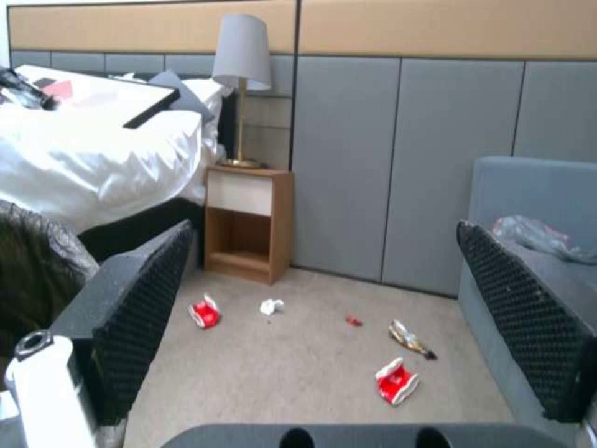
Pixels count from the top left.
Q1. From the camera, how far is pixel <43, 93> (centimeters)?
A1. 134.7

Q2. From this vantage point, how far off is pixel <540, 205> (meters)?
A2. 1.312

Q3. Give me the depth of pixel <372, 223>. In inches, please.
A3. 66.8

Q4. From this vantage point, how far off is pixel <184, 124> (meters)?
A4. 1.288

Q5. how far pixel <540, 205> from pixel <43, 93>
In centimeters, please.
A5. 224.0

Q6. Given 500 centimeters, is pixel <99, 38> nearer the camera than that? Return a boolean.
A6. true

